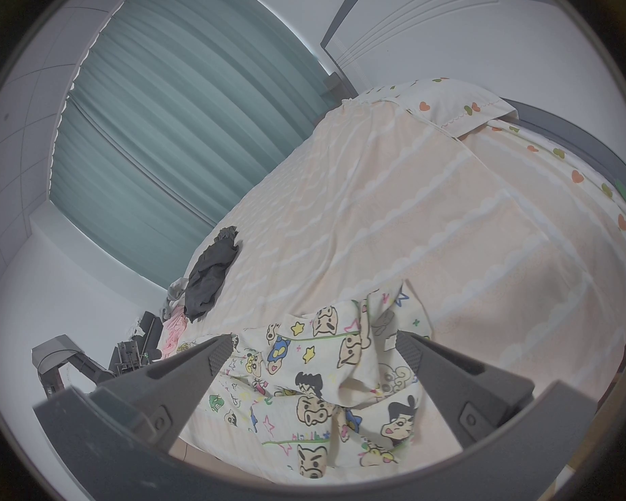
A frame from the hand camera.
distance from camera to the spot at pixel (300,246) ... 0.39 m.
less depth (the spot at pixel (215,106) vs the spot at pixel (227,249)) ... The spot at pixel (227,249).
the spot at pixel (261,255) z distance from camera ... 0.48 m.
